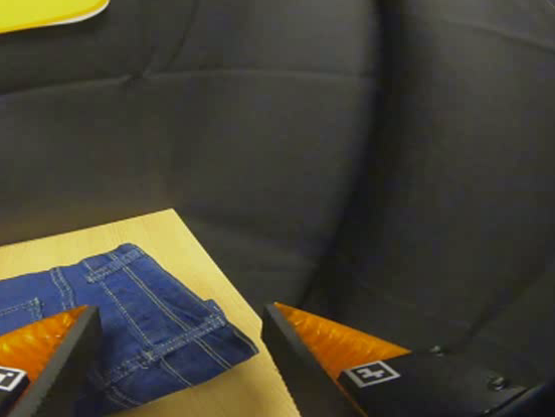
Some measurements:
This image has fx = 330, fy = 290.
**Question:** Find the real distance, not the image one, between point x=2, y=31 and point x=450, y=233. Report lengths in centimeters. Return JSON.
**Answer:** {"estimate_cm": 52.8}

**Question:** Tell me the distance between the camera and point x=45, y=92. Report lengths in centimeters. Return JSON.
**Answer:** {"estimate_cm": 20.7}

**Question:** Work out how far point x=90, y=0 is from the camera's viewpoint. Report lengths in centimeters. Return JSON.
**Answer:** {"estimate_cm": 17.6}

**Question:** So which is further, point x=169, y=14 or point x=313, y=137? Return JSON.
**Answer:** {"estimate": "point x=313, y=137"}

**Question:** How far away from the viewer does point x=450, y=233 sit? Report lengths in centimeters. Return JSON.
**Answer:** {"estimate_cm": 37.4}

